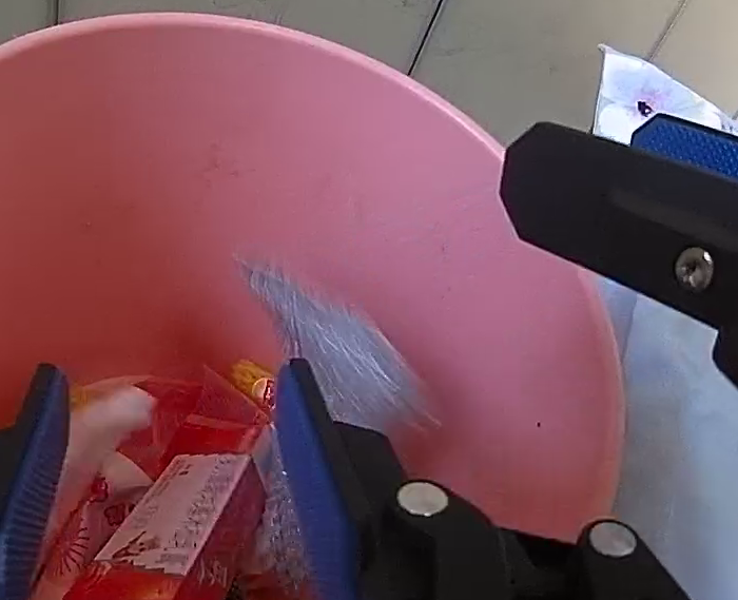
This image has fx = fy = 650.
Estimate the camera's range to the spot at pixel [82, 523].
Measured from the camera, the spot at pixel [82, 523] is 227 millimetres away.
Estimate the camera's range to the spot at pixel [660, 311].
Measured from the camera, the spot at pixel [660, 311] is 223 millimetres away.
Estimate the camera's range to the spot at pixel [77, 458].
Measured from the camera, the spot at pixel [77, 458] is 249 millimetres away.
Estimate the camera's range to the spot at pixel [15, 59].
Measured from the camera, the spot at pixel [15, 59] is 171 millimetres away.
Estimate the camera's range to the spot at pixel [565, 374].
Measured from the camera, the spot at pixel [565, 374] is 197 millimetres away.
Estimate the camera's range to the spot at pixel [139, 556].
Measured from the camera, the spot at pixel [139, 556] is 195 millimetres away.
